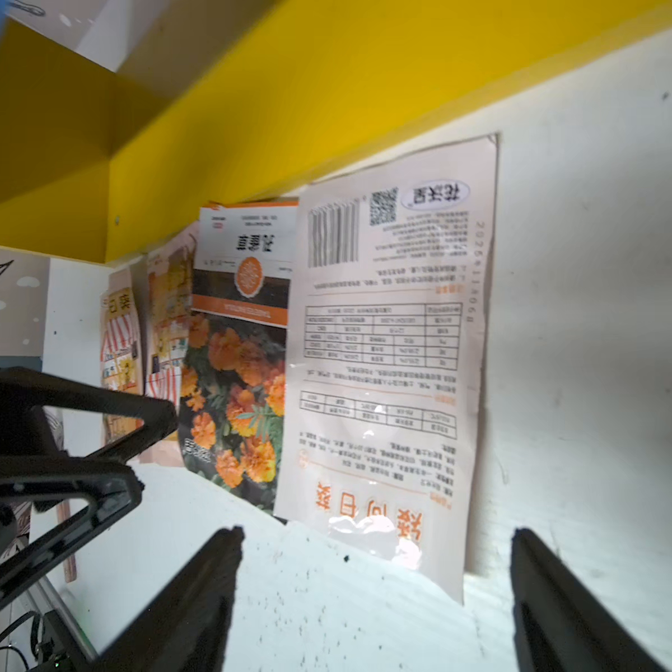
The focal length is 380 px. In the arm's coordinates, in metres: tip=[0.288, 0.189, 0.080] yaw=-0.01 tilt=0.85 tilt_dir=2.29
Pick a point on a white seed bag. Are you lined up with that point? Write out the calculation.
White seed bag: pixel (395, 225)
Where the gripper would land if lowered straight down: (475, 491)
Offset right in the picture ≈ -0.032 m
Offset up in the picture ≈ 0.107 m
Picture right, in the arm's axes = (cos(yaw), sin(yaw)) = (cos(-0.01), sin(-0.01)) = (1.000, -0.010)
Picture up, in the arm's axes = (-sin(yaw), cos(yaw)) = (0.010, 1.000)
Move = offset right × picture right + offset up × picture up = -0.032 × (1.000, -0.010) + 0.107 × (0.010, 1.000) = (-0.031, 0.107) m
Target = tip + move = (0.288, 0.189) + (-0.031, 0.107) = (0.257, 0.296) m
Length of the move = √((-0.031)² + 0.107²) = 0.111 m
Lined up (within 0.02 m)? 0.111 ≥ 0.02, so no
